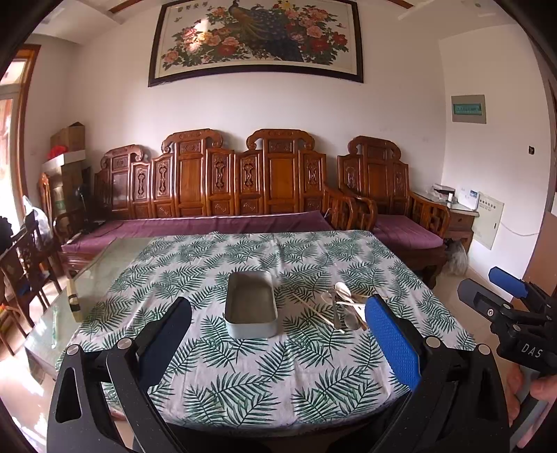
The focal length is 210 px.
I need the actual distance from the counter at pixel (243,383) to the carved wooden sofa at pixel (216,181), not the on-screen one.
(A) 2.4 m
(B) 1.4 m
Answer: (B)
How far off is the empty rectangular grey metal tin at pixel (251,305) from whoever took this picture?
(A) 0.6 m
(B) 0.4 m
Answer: (A)
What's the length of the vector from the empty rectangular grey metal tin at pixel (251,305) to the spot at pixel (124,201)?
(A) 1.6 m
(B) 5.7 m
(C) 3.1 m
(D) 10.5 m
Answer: (A)
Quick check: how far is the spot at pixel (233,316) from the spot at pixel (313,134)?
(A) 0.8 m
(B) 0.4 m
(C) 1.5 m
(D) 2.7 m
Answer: (C)
